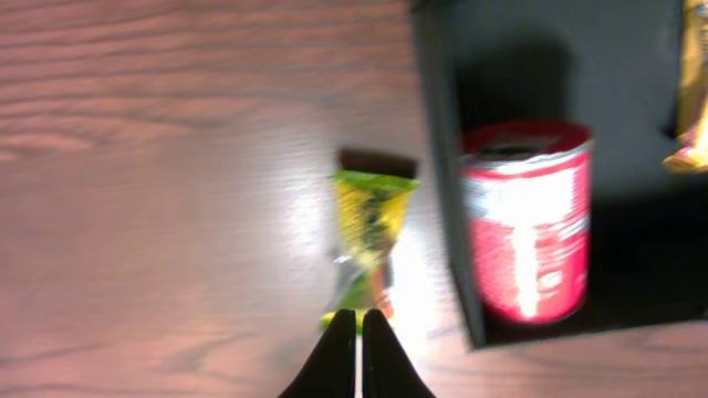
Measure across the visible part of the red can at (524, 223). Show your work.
True size ≈ 11.1 cm
Opposite edges: (522, 323), (528, 121)
Size in pixels = √((528 − 522)² + (323 − 121)²) = 202 px
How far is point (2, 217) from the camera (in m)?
0.279
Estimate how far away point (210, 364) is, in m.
0.337
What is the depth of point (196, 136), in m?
0.240
